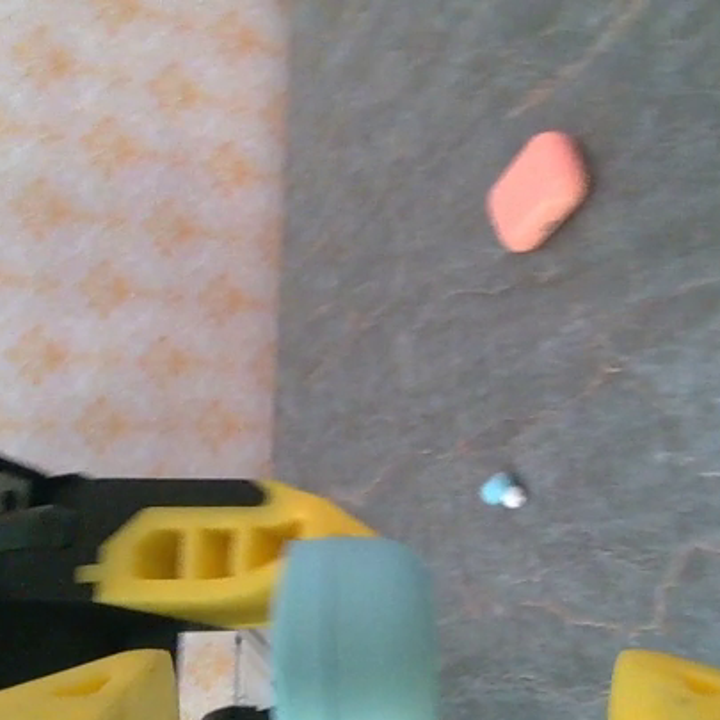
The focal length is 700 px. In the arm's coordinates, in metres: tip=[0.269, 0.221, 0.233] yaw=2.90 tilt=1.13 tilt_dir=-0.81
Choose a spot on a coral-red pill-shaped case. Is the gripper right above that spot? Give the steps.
Coral-red pill-shaped case: at (537, 189)
Where the gripper would land: right of the image
Offset right in the image: about -0.185 m
Offset up in the image: about 0.169 m
Image right, in the arm's axes = (cos(yaw), sin(yaw)) = (cos(2.90), sin(2.90)) = (-0.971, 0.239)
Image up, in the arm's axes = (-sin(yaw), cos(yaw)) = (-0.239, -0.971)
Move = offset right * image right + offset up * image up = -0.185 * (-0.971, 0.239) + 0.169 * (-0.239, -0.971) = (0.139, -0.208) m
New position = tip + move = (0.269, 0.221) + (0.139, -0.208) = (0.408, 0.013) m
Distance to move = sqrt(0.139^2 + (-0.208)^2) = 0.250 m
Lined up (within 0.02 m)? 0.250 >= 0.02, so no
